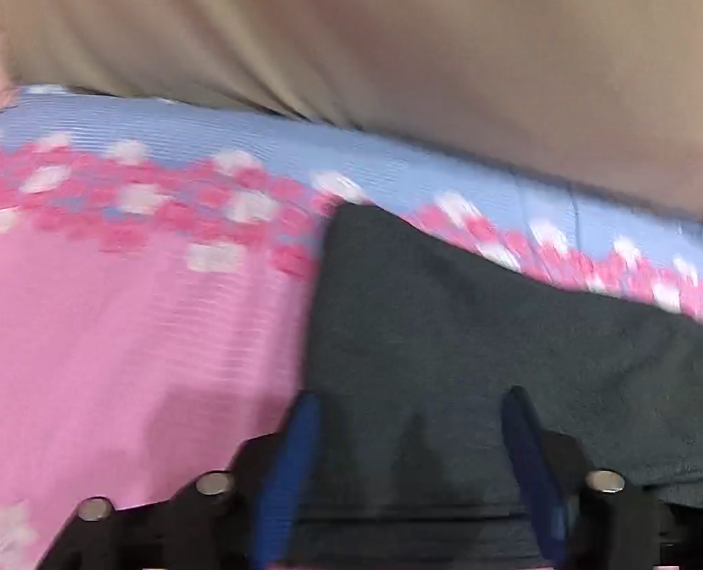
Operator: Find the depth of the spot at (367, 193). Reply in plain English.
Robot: Around 36.5 centimeters.
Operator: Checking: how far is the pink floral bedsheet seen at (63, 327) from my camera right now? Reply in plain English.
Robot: 22.0 centimeters, roughly.
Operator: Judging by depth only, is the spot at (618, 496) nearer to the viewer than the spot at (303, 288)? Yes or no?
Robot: yes
